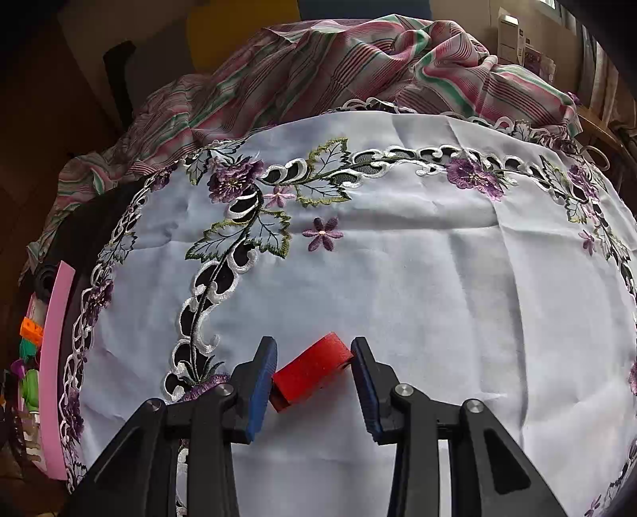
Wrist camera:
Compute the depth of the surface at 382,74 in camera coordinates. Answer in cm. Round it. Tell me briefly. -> Roughly 24 centimeters from the viewpoint.
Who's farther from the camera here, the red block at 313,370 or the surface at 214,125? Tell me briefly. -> It's the surface at 214,125.
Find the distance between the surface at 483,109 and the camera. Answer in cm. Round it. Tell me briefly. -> 20 centimeters.
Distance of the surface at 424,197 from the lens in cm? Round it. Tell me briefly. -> 17 centimeters or so.
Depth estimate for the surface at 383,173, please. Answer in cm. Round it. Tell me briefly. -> 19 centimeters.
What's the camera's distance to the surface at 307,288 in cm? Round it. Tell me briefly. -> Approximately 16 centimeters.
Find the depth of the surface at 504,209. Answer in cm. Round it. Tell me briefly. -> About 15 centimeters.
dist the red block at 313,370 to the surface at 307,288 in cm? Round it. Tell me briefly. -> Roughly 6 centimeters in a straight line.
